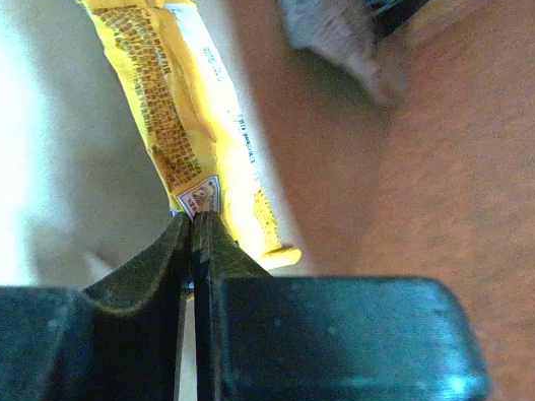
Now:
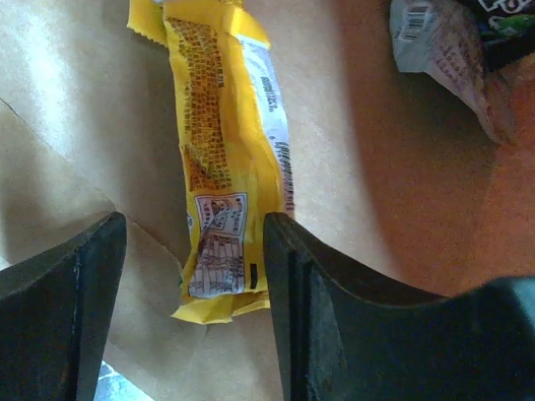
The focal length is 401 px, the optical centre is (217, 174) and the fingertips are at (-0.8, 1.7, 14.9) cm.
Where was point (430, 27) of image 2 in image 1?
[313, 2]
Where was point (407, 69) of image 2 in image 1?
[297, 45]
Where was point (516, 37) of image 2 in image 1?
[399, 1]
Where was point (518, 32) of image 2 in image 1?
out of view
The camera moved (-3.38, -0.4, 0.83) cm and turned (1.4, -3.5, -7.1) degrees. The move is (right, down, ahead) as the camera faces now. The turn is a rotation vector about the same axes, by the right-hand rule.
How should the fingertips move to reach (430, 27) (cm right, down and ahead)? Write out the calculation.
Match in image 1: (313, 2)
Lens distortion: small
Without the rotation = (313, 2) rotated by (-1.4, 3.5, 7.1) degrees = (358, 25)
Parallax in x = 358 − 430 = -72 px
Pixels from centre = 358 − 217 = 141 px
Depth = (focal length × move right − pixels from centre × move ahead) ÷ parallax = (401 × (-3.38) − 141 × 0.83) ÷ (-72) = (-1355.38 − 117.03) ÷ (-72) = -1472.41 ÷ (-72) = 20.5 cm
Right of the camera ≈ 11.0 cm
Down from the camera ≈ -7.6 cm
Offset = (right, down, depth) − fingertips = (11.0, -7.6, 20.5) − (-0.8, 1.7, 14.9) = (11.8, -9.3, 5.6) cm
If I closed now, would that point be between the fingertips? no
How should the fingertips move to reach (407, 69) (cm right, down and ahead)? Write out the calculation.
Match in image 1: (297, 45)
Lens distortion: small
Without the rotation = (297, 45) rotated by (-1.4, 3.5, 7.1) degrees = (337, 66)
Parallax in x = 337 − 407 = -70 px
Pixels from centre = 337 − 217 = 120 px
Depth = (focal length × move right − pixels from centre × move ahead) ÷ parallax = (401 × (-3.38) − 120 × 0.83) ÷ (-70) = (-1355.38 − 99.6) ÷ (-70) = -1454.98 ÷ (-70) = 20.8 cm
Right of the camera = (x − centre x) × depth ÷ focal length = (407 − 217) × 20.8 ÷ 401 = 9.9 cm
Down from the camera = (y − centre y) × depth ÷ focal length = (69 − 174) × 20.8 ÷ 401 = -5.4 cm
Offset = (right, down, depth) − fingertips = (9.9, -5.4, 20.8) − (-0.8, 1.7, 14.9) = (10.7, -7.1, 5.9) cm
If I closed now, would that point be between the fingertips? no
